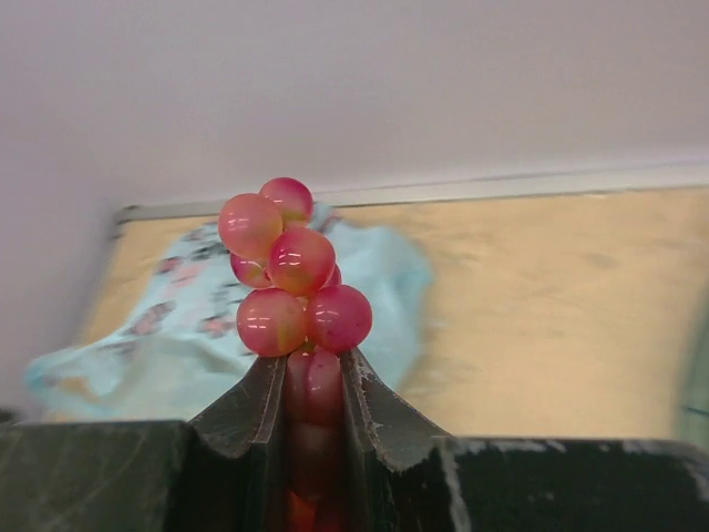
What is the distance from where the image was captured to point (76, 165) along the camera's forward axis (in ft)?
2.374

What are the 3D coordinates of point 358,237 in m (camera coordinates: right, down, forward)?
(0.003, -0.027, 0.467)

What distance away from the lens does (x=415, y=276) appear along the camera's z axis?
0.493m

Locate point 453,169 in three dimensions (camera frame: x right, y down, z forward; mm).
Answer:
(109, -108, 545)

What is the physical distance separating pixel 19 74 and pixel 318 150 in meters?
0.365

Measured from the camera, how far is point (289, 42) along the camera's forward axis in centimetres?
42.4

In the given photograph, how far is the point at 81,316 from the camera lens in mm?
749

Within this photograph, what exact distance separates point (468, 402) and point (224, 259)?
0.257 metres

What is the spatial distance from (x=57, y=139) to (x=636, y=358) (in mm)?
751

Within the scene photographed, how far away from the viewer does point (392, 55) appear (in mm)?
417

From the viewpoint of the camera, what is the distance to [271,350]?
0.120 meters

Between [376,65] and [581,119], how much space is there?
7.47 inches

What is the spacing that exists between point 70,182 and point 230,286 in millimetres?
551

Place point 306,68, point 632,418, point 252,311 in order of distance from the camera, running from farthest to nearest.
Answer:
point 306,68 > point 632,418 > point 252,311

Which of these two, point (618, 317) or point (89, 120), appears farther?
point (89, 120)

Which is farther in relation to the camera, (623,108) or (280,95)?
(280,95)

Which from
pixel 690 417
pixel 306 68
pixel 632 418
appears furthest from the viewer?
pixel 306 68

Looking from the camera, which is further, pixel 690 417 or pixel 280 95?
pixel 280 95

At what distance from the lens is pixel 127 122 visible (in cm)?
58.7

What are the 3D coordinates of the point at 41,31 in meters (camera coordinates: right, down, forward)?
(-0.318, -0.238, 0.466)

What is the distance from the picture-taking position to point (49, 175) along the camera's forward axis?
742mm

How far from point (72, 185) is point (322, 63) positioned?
0.561 m

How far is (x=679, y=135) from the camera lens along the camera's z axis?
439 millimetres
